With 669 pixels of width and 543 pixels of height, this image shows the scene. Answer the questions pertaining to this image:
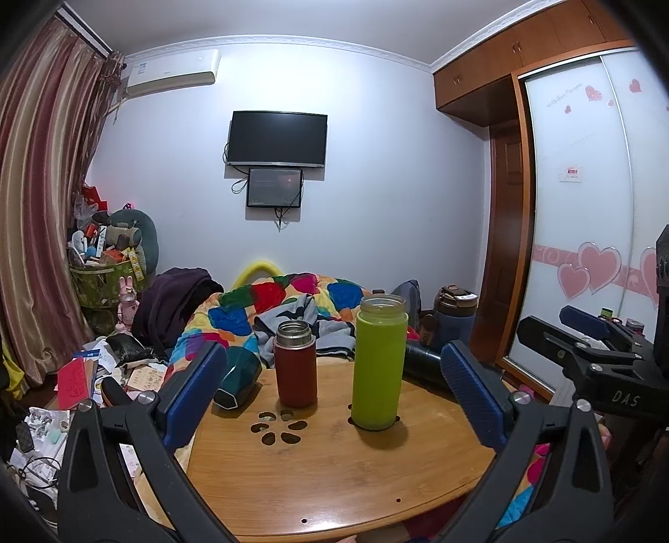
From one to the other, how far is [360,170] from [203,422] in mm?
2018

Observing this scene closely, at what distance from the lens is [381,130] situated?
1.938 m

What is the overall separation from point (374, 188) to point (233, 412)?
78.28 inches

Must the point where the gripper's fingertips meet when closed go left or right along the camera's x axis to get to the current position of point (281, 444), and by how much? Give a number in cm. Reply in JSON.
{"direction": "left", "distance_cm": 6.8}

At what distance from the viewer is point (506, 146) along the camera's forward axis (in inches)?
76.17

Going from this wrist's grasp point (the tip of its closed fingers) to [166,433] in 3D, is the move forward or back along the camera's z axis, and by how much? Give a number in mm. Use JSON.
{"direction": "back", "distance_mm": 74}

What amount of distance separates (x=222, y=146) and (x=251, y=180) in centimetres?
39.1

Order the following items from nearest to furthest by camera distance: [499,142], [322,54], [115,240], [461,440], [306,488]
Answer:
1. [306,488]
2. [461,440]
3. [115,240]
4. [322,54]
5. [499,142]

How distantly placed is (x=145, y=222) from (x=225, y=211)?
65.7cm

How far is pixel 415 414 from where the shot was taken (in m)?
0.326

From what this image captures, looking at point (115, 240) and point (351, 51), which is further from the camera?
point (351, 51)

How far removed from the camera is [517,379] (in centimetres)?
125.0

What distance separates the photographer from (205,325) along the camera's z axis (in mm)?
788

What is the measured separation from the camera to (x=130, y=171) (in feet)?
4.914

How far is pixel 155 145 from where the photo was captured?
152.0 cm

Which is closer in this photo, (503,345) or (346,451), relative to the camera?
(346,451)

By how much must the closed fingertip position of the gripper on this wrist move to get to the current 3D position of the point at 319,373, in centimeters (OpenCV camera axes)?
(-2.7, 15.5, 31.8)

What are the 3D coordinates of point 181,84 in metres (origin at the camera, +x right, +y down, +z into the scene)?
(-1.277, -1.554, 1.424)

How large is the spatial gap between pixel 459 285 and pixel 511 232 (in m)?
0.787

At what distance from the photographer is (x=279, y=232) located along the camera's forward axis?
1.940 m

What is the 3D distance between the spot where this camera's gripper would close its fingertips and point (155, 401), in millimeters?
91

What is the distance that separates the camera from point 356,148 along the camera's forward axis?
1926 millimetres

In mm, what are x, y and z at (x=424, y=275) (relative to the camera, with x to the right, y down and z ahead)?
(844, 47, 2324)

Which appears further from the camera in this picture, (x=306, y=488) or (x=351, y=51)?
(x=351, y=51)

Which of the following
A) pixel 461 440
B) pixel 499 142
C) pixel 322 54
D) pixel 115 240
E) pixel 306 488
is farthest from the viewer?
pixel 499 142

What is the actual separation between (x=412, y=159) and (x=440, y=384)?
2.115 meters

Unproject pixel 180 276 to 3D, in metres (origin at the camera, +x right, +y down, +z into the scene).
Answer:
(-0.642, 0.026, 0.931)
